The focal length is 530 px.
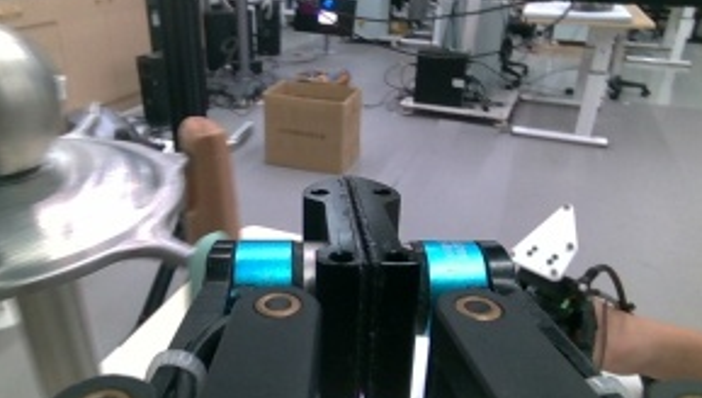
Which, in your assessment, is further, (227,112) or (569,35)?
(569,35)

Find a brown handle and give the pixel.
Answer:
(210, 175)

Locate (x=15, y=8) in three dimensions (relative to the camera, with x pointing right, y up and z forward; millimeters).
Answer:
(-1703, 972, 2505)

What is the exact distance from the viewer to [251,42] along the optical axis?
3.928 meters

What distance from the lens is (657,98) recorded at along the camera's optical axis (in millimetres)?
3971

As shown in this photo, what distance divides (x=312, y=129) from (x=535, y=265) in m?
2.126

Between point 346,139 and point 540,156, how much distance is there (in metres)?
1.074

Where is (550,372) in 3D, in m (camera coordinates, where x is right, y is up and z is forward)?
(0.023, -0.020, 0.063)

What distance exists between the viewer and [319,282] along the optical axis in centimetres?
8.6

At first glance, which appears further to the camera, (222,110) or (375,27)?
(375,27)

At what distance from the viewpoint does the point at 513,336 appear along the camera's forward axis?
0.229 ft

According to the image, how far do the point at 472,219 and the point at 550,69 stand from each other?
97.49 inches

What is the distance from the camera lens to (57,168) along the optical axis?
0.129 metres

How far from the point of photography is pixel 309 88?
2.685m

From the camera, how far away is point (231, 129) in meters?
3.158

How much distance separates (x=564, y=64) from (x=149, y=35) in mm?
3132

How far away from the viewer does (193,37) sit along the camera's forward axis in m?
1.401

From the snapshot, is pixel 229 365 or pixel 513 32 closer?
pixel 229 365
